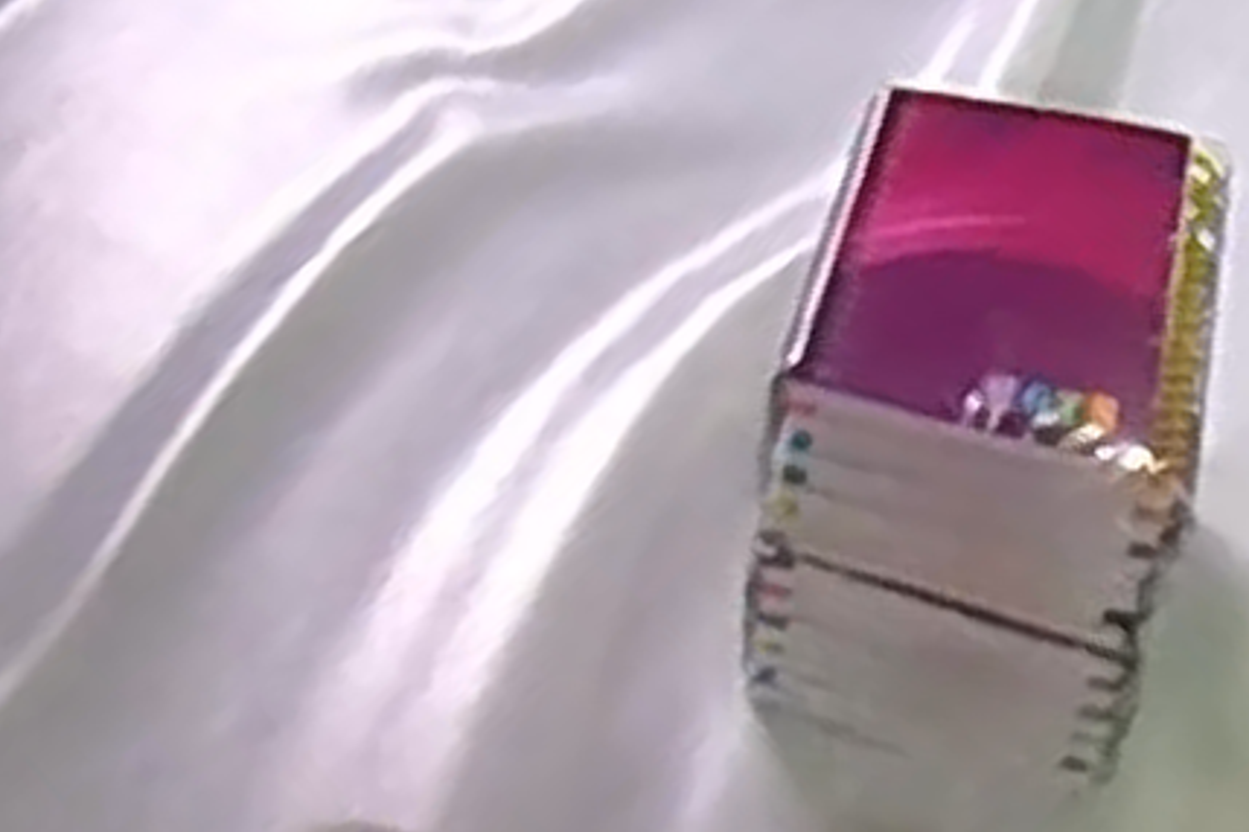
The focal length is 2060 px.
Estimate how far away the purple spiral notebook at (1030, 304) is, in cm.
53.3
